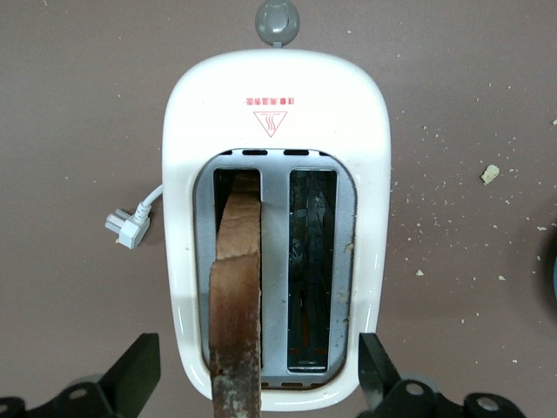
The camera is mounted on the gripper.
Looking through the camera, the point at (343, 391) is about 0.212 metres away.
Relative to the camera, the point at (113, 71) sits at a depth of 0.321 metres.
The point at (237, 301) is at a depth of 0.128 metres.
The estimated depth of the point at (535, 206) from the camera is 0.344 metres.
In this image, the depth of the point at (180, 404) is roughly 0.419 metres.
Measured from the camera, the point at (423, 183) is 0.341 metres away.
Relative to the camera, the point at (400, 403) sits at a depth of 0.097 metres.
